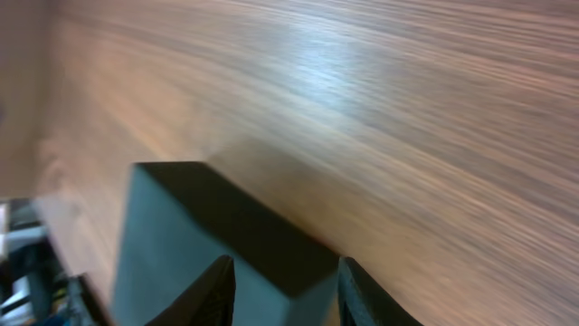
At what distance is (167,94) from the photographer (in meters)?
0.375

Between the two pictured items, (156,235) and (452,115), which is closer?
(452,115)

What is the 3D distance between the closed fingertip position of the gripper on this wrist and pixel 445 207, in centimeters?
14.2

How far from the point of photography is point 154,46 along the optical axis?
39.2 cm

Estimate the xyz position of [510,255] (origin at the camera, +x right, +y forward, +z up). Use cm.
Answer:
(13.3, 17.2, -5.6)

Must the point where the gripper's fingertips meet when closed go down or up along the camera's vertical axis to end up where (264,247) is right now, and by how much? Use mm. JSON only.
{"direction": "down", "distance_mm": 28}

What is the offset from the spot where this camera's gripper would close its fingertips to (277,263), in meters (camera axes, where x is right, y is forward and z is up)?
(-0.006, 0.106, -0.035)

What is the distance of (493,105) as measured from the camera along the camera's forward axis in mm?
174

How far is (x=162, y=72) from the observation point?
1.254 feet

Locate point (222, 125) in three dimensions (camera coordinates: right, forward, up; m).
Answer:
(-0.070, 0.316, 0.039)

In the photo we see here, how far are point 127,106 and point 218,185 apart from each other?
253mm

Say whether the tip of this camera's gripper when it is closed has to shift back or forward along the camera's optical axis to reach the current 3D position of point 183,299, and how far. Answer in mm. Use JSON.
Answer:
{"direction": "back", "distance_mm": 31}

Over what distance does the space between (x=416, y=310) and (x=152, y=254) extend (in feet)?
0.717

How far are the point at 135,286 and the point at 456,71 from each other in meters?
0.324

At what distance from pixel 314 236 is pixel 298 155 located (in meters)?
0.072

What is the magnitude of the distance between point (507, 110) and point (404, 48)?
75 mm

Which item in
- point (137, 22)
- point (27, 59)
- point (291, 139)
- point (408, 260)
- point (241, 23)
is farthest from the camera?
point (27, 59)

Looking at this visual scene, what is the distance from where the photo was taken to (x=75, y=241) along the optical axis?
23.25 inches

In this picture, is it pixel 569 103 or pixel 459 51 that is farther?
pixel 459 51

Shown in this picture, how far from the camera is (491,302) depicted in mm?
178

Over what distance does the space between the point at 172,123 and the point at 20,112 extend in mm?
561

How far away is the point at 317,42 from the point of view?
0.244m

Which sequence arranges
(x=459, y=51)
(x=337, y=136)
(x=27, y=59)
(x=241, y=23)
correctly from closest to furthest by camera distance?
1. (x=459, y=51)
2. (x=337, y=136)
3. (x=241, y=23)
4. (x=27, y=59)

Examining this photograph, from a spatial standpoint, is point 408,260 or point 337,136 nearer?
point 408,260

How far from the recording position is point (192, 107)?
34.6cm

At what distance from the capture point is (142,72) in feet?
1.351

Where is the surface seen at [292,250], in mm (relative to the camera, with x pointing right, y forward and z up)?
(4, 224, -68)
